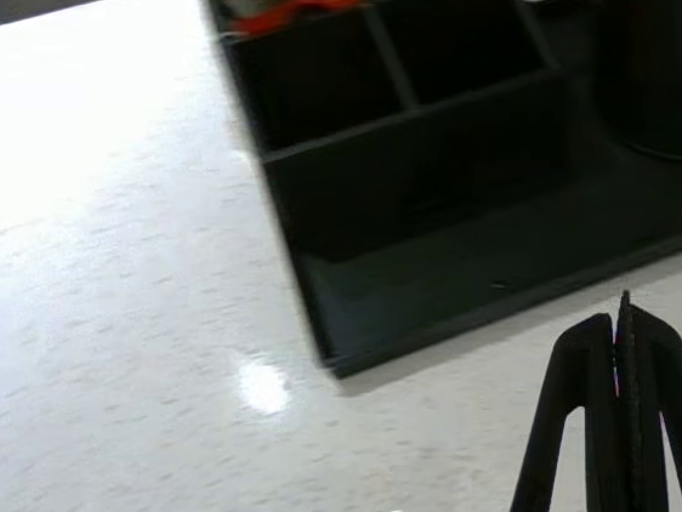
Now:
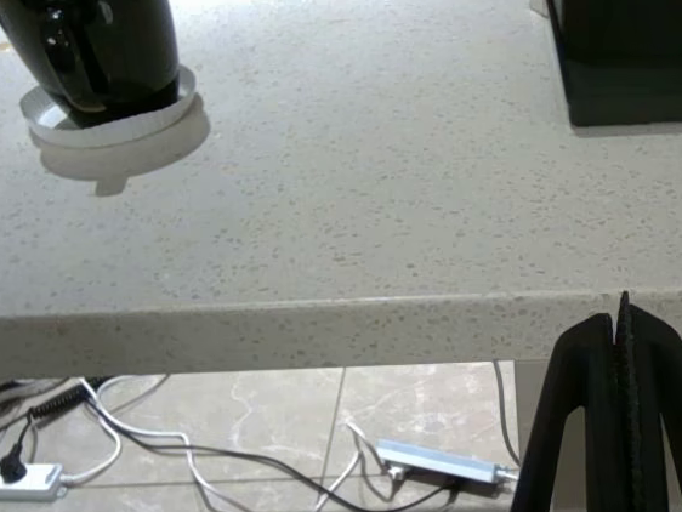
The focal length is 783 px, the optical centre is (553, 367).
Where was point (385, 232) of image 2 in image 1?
out of view
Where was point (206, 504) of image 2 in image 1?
out of view
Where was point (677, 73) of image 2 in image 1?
[443, 242]
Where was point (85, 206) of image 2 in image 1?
out of view
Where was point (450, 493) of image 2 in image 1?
out of view
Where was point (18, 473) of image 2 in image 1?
out of view
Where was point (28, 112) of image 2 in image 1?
out of view
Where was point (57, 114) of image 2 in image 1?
out of view
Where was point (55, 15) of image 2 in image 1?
out of view
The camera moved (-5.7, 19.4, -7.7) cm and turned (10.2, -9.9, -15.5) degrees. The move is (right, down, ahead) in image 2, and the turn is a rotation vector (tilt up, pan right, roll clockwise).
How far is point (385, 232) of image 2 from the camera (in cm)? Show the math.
In image 1: out of view, so can't triangulate
Depth ≈ 38.1 cm
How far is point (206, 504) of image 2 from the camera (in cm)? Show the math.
In image 1: out of view, so can't triangulate
Depth ≈ 134.6 cm
